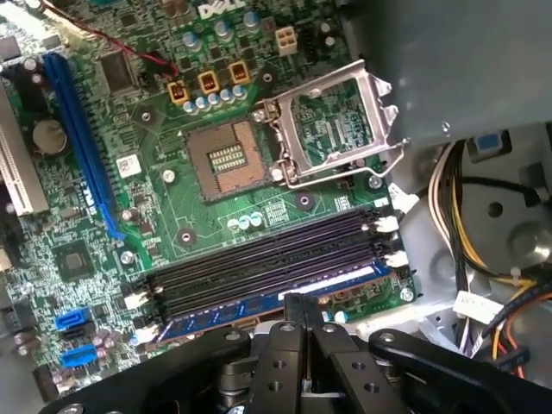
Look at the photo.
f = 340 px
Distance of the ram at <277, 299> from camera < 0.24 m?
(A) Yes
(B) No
A
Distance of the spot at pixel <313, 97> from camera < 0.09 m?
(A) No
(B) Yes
A
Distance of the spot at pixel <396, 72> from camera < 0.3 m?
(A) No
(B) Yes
B
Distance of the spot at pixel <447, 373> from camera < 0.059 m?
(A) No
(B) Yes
A
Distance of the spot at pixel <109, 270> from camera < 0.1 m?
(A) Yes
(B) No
B
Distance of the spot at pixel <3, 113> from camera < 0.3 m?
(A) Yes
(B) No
A
